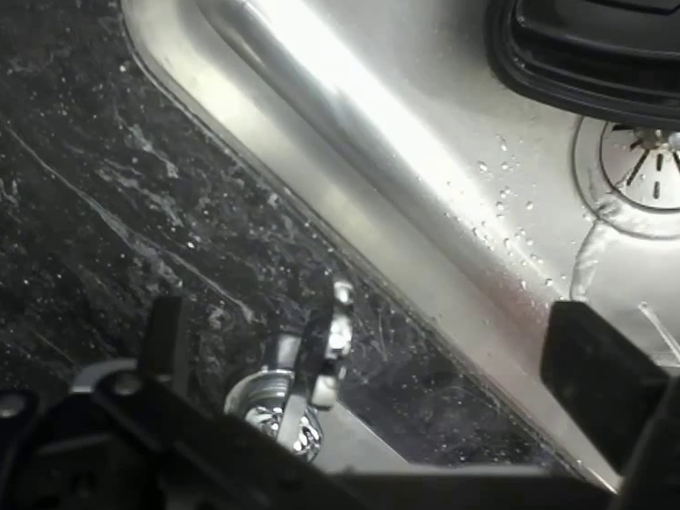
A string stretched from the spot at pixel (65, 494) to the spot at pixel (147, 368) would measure 2.5cm.
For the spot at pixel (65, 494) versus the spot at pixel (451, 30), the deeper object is the spot at pixel (451, 30).
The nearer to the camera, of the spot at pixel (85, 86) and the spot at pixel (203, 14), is the spot at pixel (85, 86).
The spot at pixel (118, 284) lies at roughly 25.8cm from the camera.
